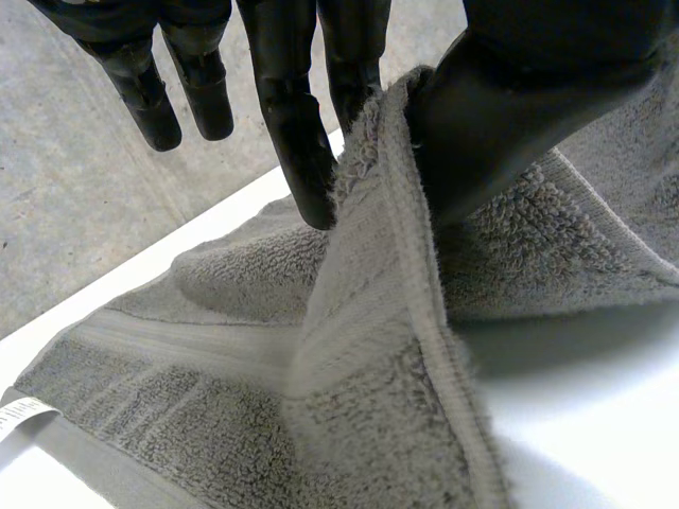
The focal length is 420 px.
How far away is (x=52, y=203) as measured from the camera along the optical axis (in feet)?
1.838

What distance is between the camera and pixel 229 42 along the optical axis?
0.688 metres

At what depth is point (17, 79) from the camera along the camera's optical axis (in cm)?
52.6

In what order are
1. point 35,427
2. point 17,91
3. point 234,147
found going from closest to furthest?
1. point 35,427
2. point 17,91
3. point 234,147

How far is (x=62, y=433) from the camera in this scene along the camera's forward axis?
240 millimetres

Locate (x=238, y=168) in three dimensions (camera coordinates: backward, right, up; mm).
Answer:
(-721, -177, 156)

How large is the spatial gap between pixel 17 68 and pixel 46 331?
0.335 metres

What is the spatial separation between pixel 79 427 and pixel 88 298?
36.5cm

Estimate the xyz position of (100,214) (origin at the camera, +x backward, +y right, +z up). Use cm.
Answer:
(-59.7, -34.7, 6.3)

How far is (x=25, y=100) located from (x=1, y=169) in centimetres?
9.5

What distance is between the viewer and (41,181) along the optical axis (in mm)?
551

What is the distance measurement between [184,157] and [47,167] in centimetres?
18.4

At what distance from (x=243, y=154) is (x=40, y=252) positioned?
13.27 inches

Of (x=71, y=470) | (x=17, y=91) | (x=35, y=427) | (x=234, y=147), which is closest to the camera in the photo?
(x=71, y=470)

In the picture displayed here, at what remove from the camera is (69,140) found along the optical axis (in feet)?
1.854

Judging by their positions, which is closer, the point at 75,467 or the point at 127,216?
the point at 75,467

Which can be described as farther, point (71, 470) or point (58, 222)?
point (58, 222)

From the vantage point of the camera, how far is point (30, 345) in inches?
19.34

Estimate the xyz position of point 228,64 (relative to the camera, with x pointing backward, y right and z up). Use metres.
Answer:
(-0.692, -0.187, 0.324)

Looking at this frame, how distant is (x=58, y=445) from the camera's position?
23.3cm

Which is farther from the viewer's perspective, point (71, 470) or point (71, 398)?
point (71, 398)

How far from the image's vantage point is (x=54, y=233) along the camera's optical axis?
56.5 cm

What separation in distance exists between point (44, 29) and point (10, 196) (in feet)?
0.732
